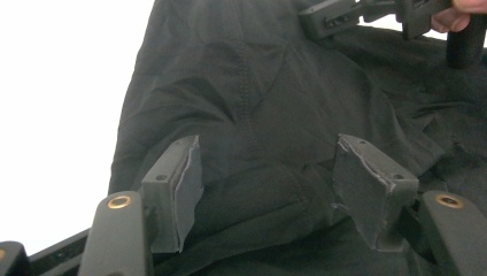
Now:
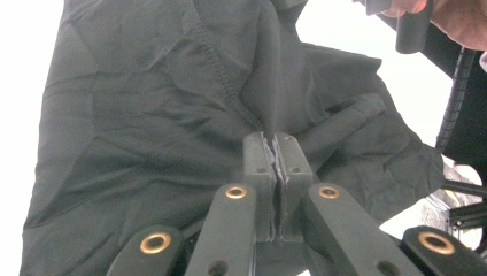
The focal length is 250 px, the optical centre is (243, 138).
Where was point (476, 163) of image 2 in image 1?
out of view
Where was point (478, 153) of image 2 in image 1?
out of view
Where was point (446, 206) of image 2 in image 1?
out of view
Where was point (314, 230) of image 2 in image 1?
on the gripper
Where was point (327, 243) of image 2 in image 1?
on the gripper
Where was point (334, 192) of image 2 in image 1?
on the gripper
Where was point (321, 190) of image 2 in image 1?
on the gripper
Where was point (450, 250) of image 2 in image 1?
on the gripper
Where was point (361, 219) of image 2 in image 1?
on the gripper
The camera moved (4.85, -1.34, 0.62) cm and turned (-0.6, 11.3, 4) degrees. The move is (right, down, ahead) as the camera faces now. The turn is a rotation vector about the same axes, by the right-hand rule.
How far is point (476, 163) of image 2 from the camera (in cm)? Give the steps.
In image 1: out of view, so can't triangulate
Estimated depth ≈ 141.1 cm
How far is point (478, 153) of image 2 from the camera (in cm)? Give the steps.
In image 1: out of view, so can't triangulate
Estimated depth ≈ 133.1 cm
